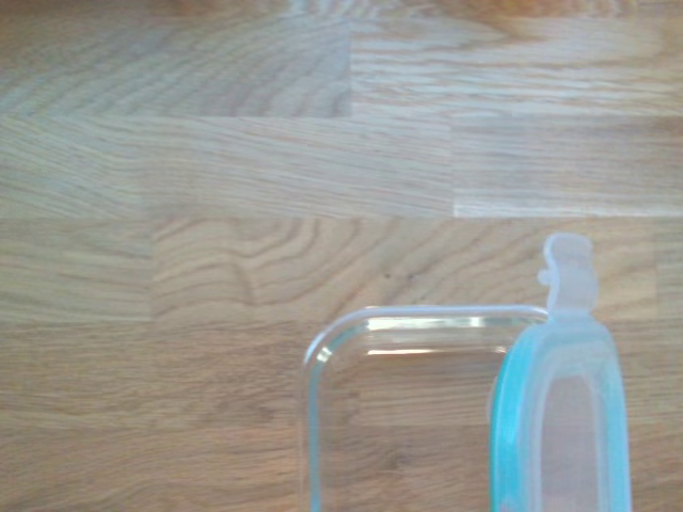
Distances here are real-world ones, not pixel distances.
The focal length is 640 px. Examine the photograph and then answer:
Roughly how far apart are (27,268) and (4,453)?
0.09 meters

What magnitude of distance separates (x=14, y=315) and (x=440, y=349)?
0.21 metres

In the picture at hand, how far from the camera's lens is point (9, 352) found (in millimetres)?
312

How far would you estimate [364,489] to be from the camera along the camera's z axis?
311mm

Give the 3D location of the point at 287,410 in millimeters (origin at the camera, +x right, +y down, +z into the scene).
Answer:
(-31, 73, 314)

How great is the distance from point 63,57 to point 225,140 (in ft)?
0.30

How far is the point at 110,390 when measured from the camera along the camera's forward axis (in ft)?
1.02

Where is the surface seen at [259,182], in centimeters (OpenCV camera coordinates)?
(-4.6, -3.9, 32.3)

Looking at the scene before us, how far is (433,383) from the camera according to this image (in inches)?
12.46

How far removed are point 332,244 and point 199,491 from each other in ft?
0.44

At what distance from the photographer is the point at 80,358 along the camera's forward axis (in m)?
0.31

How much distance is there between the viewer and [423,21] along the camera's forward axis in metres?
0.33

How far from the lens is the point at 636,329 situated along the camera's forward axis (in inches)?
12.68

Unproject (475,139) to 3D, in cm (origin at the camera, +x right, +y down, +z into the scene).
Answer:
(6.4, -6.2, 32.8)

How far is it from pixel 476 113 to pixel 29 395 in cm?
26.1

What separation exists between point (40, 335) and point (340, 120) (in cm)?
18.2

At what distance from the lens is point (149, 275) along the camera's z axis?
12.50 inches

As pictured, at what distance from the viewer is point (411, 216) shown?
324 millimetres
